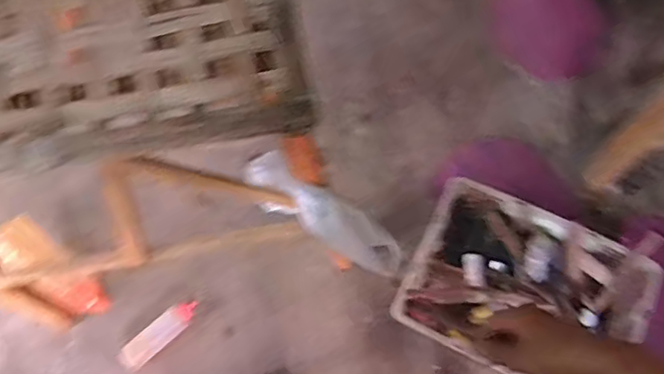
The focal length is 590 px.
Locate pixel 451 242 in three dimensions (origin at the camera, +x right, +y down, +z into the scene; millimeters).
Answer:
(264, 123, 1295)

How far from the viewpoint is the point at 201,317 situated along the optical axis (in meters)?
1.41

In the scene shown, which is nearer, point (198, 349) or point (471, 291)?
point (471, 291)

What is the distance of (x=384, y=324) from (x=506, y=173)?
1.623ft

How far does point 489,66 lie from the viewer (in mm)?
1618

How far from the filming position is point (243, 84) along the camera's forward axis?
51.8 cm

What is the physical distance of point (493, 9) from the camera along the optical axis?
5.249 feet

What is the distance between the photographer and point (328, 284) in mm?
1432

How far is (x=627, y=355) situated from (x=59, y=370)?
130.5 centimetres

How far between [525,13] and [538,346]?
122.9cm

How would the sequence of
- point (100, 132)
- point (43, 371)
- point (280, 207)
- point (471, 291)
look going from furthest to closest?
1. point (43, 371)
2. point (471, 291)
3. point (280, 207)
4. point (100, 132)

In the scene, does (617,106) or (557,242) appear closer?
(557,242)

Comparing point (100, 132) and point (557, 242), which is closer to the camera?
point (100, 132)

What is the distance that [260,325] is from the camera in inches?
54.63

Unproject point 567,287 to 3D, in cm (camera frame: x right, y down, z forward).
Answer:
(50.1, 21.3, 123.9)

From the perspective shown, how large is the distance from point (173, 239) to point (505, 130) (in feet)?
2.87

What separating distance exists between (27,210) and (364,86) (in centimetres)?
90.7

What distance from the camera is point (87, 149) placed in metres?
0.50

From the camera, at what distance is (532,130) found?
1.49m

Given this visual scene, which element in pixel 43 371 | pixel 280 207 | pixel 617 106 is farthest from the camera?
pixel 617 106

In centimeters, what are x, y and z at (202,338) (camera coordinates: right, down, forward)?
(-30.4, 35.7, 139.8)

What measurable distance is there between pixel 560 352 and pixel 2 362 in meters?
1.32

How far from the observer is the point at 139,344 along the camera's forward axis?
4.594ft
